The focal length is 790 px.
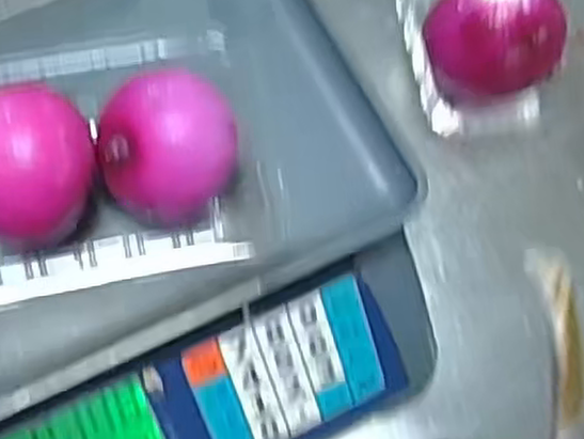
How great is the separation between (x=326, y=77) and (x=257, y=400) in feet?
0.626

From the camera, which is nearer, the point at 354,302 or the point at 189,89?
the point at 189,89

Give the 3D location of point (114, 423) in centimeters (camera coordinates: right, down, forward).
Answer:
(-10.0, 11.5, 43.9)

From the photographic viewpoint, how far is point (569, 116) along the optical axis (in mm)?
609

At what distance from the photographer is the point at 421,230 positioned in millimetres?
578

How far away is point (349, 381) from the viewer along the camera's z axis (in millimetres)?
489

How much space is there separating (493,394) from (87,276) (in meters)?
0.287

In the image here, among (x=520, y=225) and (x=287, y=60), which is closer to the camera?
(x=287, y=60)

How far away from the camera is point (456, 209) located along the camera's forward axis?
1.934 ft

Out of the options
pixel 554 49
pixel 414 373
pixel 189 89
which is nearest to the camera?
pixel 189 89

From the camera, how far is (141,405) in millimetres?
442

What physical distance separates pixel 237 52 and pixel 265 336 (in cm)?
16.7

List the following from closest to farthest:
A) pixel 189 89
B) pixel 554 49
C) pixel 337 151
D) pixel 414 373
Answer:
1. pixel 189 89
2. pixel 337 151
3. pixel 414 373
4. pixel 554 49

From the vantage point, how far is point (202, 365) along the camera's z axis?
444mm

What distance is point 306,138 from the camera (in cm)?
45.5

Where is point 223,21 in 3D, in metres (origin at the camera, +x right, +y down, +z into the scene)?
(-0.041, -0.119, 0.471)

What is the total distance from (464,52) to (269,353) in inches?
9.84

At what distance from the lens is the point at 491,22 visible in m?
0.544

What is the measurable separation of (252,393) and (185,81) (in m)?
0.189

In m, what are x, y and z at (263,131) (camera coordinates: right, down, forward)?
(-0.017, -0.051, 0.458)

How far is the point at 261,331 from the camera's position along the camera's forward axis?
17.80 inches

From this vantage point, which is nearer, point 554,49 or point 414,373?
point 414,373

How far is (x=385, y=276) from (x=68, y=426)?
0.201 metres
